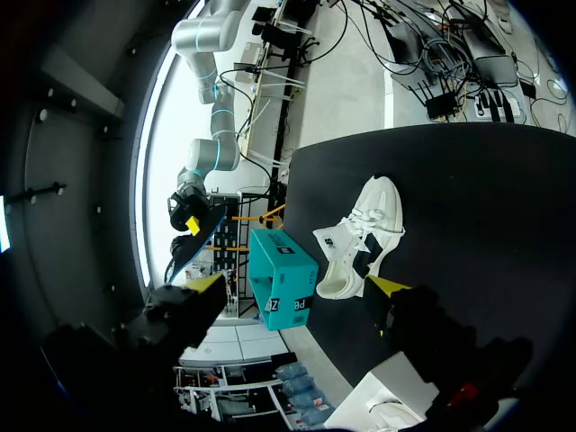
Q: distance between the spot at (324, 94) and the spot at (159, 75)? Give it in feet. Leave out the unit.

9.0

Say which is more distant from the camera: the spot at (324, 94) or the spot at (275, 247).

spot at (324, 94)

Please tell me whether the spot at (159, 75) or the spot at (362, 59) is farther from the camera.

spot at (159, 75)

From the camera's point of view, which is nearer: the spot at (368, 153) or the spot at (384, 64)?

spot at (368, 153)

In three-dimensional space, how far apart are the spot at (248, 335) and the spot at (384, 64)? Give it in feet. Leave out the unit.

13.6

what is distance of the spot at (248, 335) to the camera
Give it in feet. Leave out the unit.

9.2

